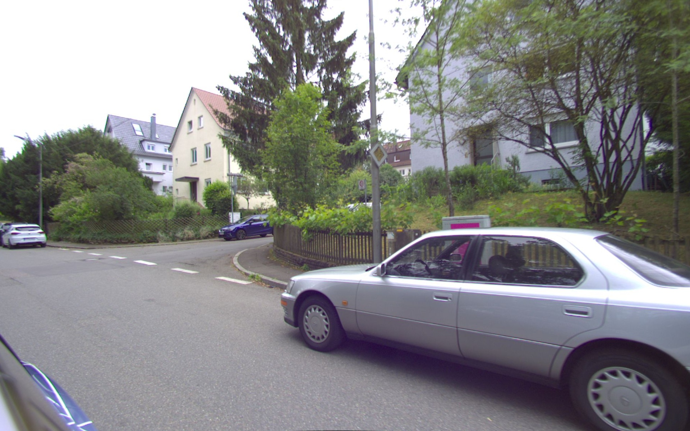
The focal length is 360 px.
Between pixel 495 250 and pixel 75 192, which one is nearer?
pixel 495 250

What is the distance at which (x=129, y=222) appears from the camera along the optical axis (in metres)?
22.6

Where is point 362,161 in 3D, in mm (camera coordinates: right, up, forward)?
(994, 2210, 15576)

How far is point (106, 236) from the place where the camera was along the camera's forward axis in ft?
72.0

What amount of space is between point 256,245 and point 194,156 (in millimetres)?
18655

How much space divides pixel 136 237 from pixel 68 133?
15.8 meters

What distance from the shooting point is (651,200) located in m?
9.71

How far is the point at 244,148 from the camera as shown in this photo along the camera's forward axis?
1612 centimetres

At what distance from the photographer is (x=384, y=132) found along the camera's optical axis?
6736 mm

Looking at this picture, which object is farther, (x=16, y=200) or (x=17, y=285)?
(x=16, y=200)

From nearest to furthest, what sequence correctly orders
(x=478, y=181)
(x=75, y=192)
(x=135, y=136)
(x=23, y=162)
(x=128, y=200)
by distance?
(x=478, y=181)
(x=128, y=200)
(x=75, y=192)
(x=23, y=162)
(x=135, y=136)

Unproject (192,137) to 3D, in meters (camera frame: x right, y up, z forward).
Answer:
(-13.25, 6.68, 32.25)

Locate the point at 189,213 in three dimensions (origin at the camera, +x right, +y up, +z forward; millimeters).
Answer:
(-9916, 41, 23648)

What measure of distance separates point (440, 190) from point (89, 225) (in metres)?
21.6

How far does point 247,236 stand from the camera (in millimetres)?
21416

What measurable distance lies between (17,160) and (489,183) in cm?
4086

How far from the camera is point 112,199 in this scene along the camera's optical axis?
73.4 ft

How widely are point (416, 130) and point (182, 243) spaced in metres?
18.4

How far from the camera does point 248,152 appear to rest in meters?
15.7

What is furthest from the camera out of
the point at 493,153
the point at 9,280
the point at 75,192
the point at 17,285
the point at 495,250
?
the point at 75,192

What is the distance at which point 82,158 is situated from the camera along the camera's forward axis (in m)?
30.9

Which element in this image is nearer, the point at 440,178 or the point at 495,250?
the point at 495,250

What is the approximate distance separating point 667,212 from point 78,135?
37.6m
